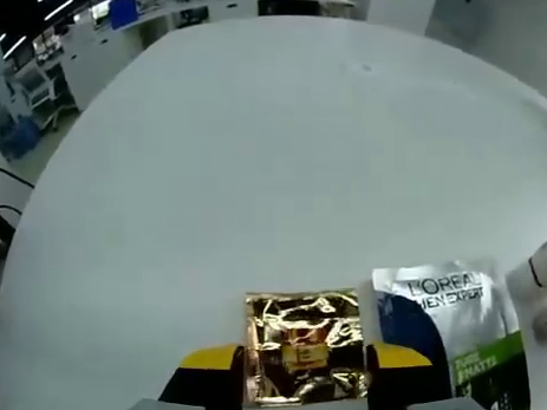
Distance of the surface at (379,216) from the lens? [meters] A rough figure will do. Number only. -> 0.16
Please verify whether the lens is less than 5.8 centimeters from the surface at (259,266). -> No
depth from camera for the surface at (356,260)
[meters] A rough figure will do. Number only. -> 0.15
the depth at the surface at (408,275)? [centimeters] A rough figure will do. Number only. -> 13
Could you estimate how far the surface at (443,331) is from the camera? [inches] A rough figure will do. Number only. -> 4
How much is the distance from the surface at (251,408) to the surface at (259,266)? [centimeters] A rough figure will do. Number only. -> 8
